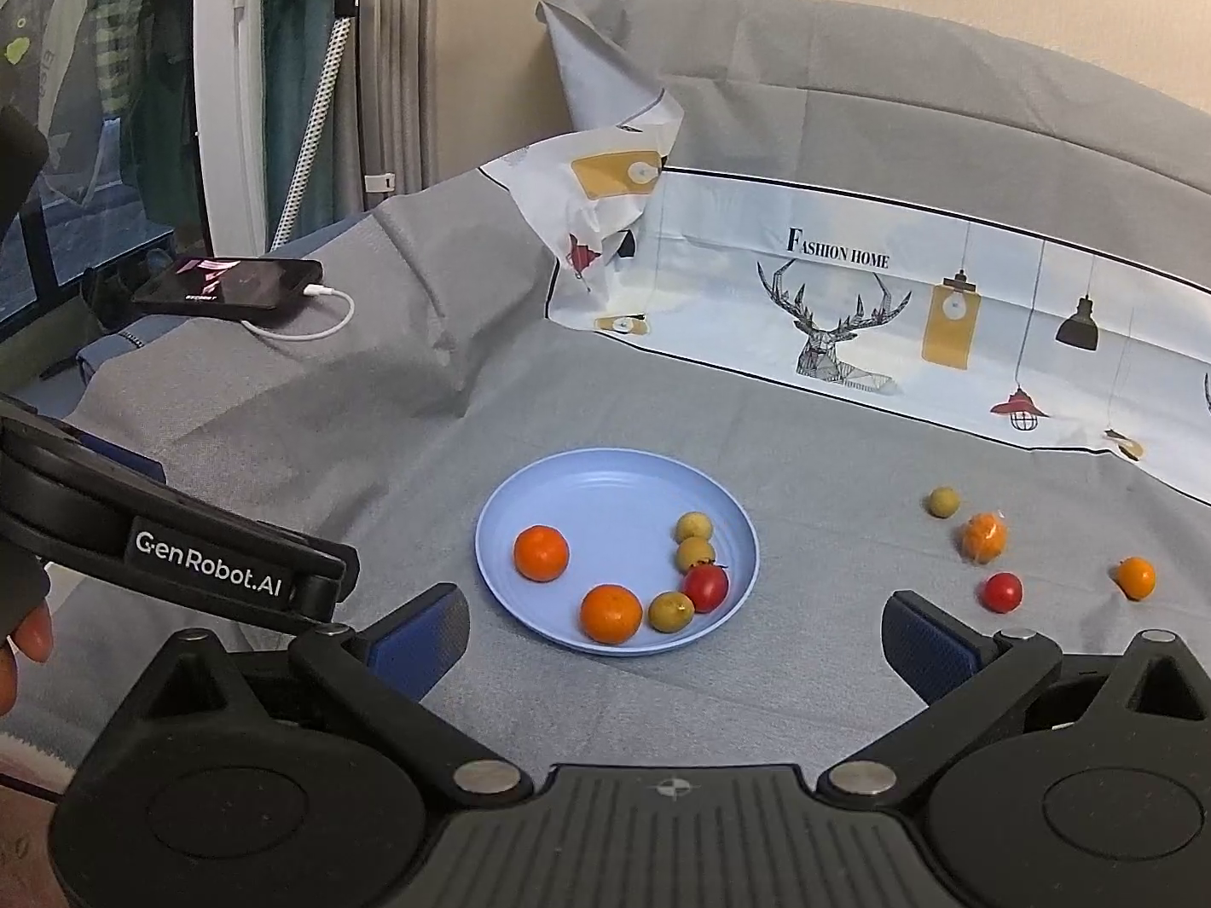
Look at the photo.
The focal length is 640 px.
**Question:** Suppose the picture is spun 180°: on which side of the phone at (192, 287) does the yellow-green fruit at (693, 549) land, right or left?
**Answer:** left

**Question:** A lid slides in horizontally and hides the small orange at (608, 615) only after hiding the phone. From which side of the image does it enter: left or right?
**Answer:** left

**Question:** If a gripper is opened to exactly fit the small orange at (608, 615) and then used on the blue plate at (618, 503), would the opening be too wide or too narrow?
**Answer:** too narrow

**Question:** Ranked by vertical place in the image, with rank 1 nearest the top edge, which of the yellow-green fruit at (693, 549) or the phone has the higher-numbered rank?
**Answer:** the yellow-green fruit

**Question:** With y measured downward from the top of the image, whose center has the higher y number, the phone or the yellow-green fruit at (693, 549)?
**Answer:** the yellow-green fruit

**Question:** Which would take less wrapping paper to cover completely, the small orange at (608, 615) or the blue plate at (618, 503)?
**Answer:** the small orange

